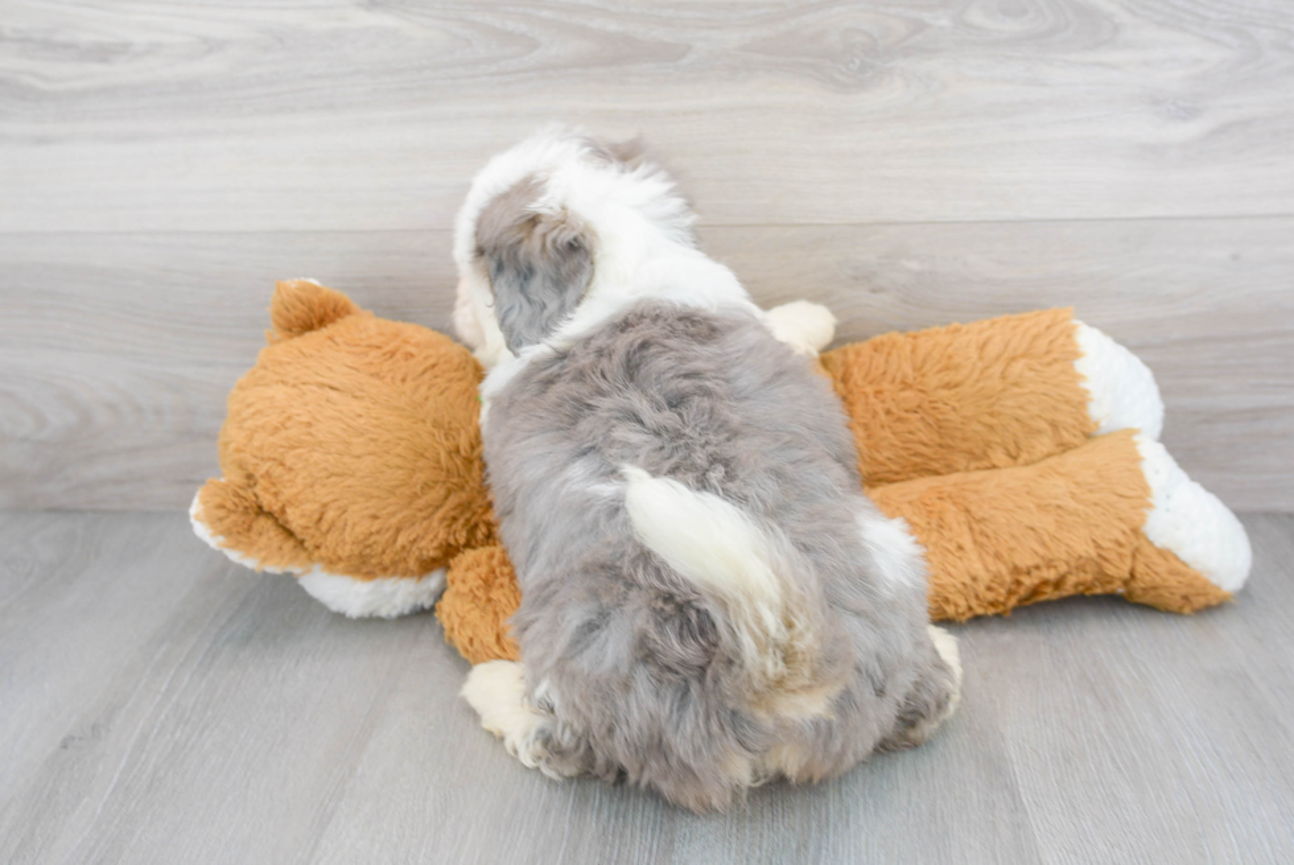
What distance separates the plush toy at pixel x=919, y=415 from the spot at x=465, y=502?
23.9 cm
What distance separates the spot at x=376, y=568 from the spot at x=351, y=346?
11.5 cm
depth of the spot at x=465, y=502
58.0 cm
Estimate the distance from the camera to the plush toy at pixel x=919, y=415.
58.8 cm
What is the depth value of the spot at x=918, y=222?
60.5 cm
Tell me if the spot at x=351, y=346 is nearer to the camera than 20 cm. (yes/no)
no
